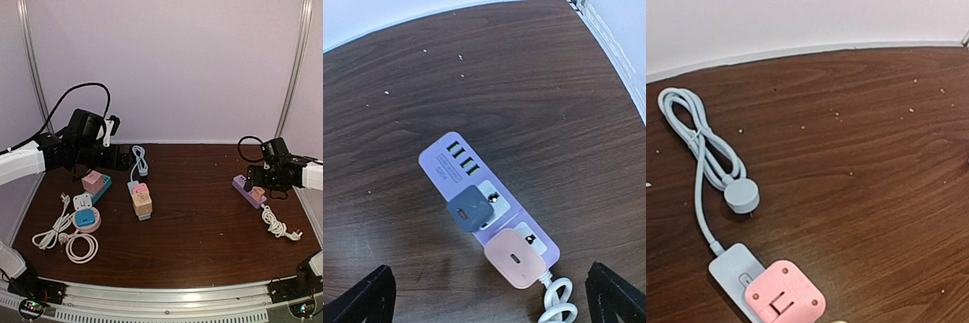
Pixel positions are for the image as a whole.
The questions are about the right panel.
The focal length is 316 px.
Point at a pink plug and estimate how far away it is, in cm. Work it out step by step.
Position in the image: (785, 299)
Endpoints: (762, 320), (808, 279)
Size in pixels = √((808 − 762)² + (320 − 279)²) = 62 px
True size ≈ 5.7 cm
Distance from the camera = focal length × true size / size in pixels = 316 × 5.7 / 62 = 29.1 cm
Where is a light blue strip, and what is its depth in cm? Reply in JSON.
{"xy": [731, 267], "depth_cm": 29.7}
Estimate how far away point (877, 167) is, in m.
0.419
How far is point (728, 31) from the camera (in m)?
0.432
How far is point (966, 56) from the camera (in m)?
0.625
